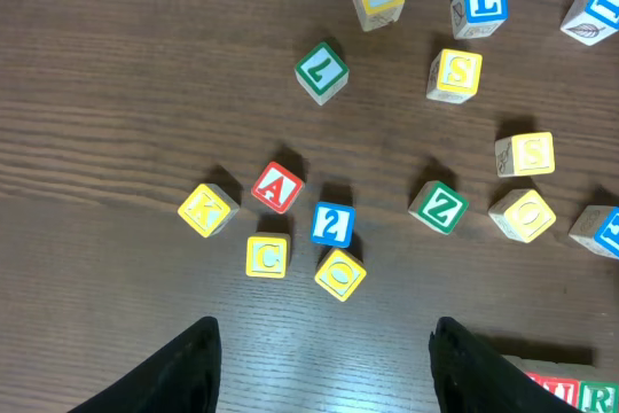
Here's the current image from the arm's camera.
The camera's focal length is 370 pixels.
The yellow-faced cube near [341, 273], left of the hand or right of it? Answer in JSON. -> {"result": "right"}
End effector frame, image vertical: up or down toward the green-edged cube near [598, 394]? Answer in JSON. -> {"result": "down"}
how far ahead along the gripper direction is the yellow-faced cube near [341, 273]
Give it in m. Answer in JSON. -> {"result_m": 0.158}
